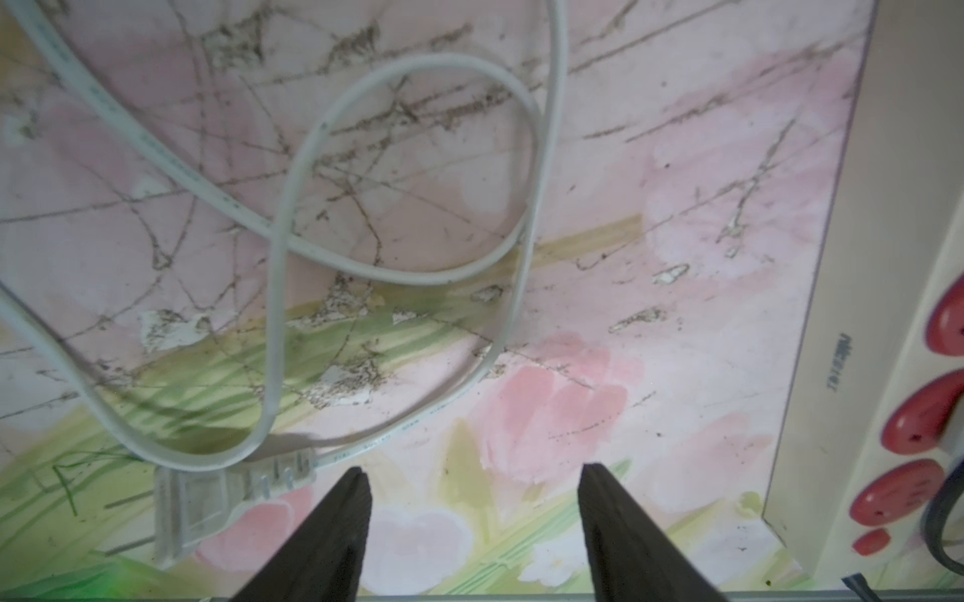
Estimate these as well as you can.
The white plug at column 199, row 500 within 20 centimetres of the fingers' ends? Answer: Yes
